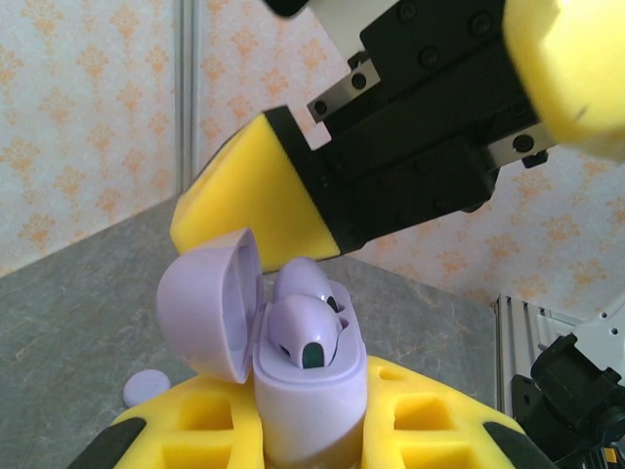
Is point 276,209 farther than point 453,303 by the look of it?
No

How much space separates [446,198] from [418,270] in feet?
2.214

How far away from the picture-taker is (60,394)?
419 mm

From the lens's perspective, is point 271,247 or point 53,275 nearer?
point 271,247

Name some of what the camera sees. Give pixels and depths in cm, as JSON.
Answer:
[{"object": "lilac charging case", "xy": [311, 395], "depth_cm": 5.8}]

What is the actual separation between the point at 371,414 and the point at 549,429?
48.2 cm

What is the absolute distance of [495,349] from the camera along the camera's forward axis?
59.5 centimetres

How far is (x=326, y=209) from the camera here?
0.464 ft

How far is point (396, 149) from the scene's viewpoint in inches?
5.36

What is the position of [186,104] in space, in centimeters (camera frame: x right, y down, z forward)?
(-25.8, -27.8, 81.0)

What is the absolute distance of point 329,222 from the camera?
0.141 meters

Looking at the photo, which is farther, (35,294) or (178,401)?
(35,294)

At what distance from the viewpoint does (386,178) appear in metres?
0.142

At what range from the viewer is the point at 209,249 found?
7.1cm

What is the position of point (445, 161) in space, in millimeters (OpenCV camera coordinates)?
(46, -25, 128)

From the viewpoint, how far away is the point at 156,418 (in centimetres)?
6.2

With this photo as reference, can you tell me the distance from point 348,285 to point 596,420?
38.2 centimetres
